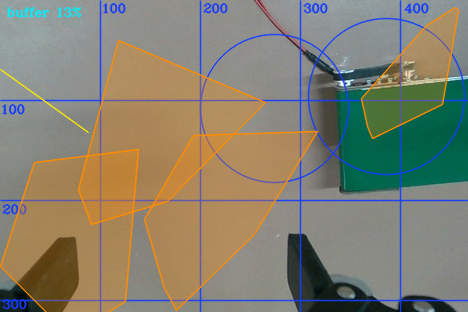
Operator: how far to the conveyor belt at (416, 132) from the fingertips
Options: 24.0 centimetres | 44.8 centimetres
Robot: 44.8 centimetres
